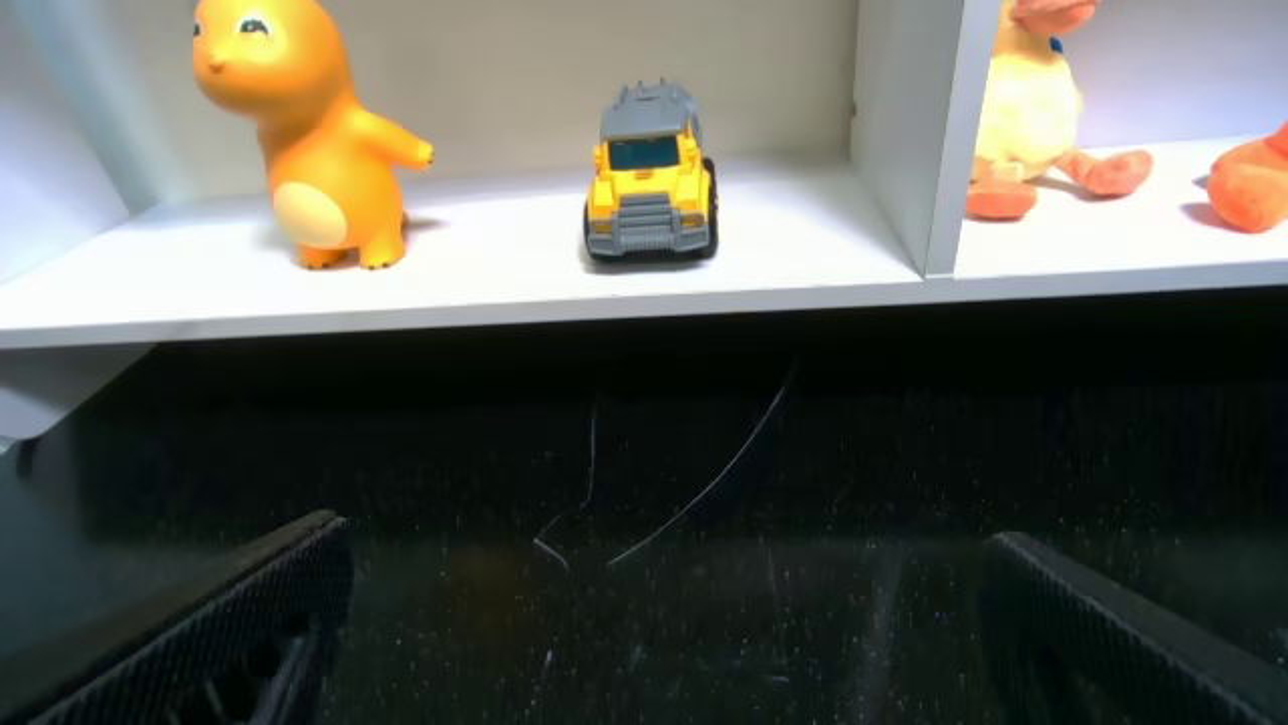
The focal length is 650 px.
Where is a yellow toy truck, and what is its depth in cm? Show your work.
Pixel: (651, 204)
Opposite edges: (596, 171), (713, 171)
Span in the image = 713 - 596 = 117 px
Real span ~ 5.6 cm
Depth = focal length * real span / span in the image = 650 * 5.6 / 117 = 31.1 cm
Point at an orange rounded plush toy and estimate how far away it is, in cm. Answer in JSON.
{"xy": [270, 61], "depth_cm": 28.3}
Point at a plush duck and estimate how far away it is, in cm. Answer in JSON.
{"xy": [1027, 141], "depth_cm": 33.9}
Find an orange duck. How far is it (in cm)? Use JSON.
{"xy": [1250, 172], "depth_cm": 29.6}
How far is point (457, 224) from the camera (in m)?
0.404
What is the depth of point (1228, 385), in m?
0.340
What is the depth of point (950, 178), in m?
0.262
